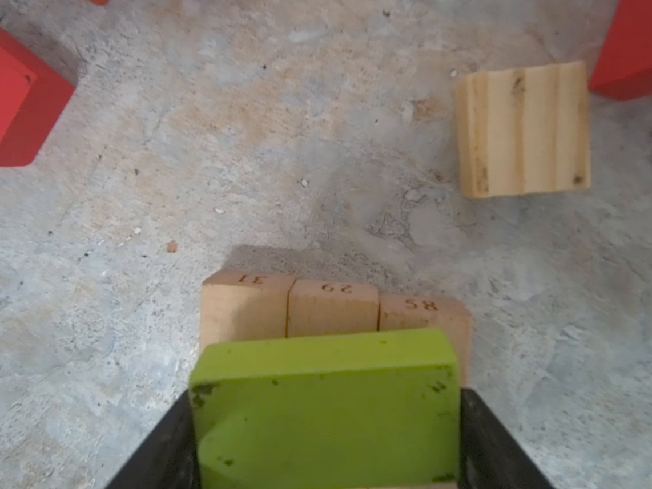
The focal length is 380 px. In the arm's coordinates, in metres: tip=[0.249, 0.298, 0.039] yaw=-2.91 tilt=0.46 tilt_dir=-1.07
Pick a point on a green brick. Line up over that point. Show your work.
Green brick: at (317, 413)
Spot straight below the gripper: (326, 412)
Error right in the picture ≈ -0.001 m
Error up in the picture ≈ 0.006 m
Picture right, in the arm's axes = (cos(yaw), sin(yaw)) = (cos(-2.91), sin(-2.91)) = (-0.973, -0.230)
Picture up, in the arm's axes = (-sin(yaw), cos(yaw)) = (0.230, -0.973)
Move = error right × picture right + error up × picture up = -0.001 × (-0.973, -0.230) + 0.006 × (0.230, -0.973) = (0.002, -0.006) m
Target = tip + move = (0.249, 0.298) + (0.002, -0.006) = (0.251, 0.292) m
Distance to move = √(0.002² + (-0.006)²) = 0.006 m
Lined up already (within 0.02 m)? 0.006 < 0.02, so yes
